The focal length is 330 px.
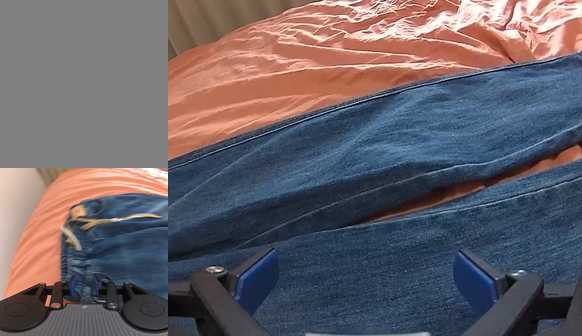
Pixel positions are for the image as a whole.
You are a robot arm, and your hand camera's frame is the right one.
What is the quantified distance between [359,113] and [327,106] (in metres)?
0.056

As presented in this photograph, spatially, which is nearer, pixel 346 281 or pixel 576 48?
pixel 346 281

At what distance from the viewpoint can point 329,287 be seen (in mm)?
263

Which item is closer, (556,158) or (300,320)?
(300,320)

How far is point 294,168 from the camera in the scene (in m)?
0.410

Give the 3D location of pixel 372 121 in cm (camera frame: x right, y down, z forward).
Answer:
(-0.3, -6.1, 43.9)

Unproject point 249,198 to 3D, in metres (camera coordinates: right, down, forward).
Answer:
(-0.151, 0.037, 0.389)

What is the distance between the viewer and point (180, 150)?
0.519 meters

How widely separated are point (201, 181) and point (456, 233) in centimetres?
36.2

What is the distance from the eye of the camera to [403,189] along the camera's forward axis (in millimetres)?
317

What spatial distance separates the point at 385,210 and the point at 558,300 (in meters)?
0.243

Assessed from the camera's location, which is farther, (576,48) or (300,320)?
(576,48)

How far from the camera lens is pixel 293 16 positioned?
0.970m

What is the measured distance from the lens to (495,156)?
0.325 m

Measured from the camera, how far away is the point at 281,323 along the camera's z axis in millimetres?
250

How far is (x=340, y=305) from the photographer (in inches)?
9.81

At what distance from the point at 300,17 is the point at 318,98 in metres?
0.534
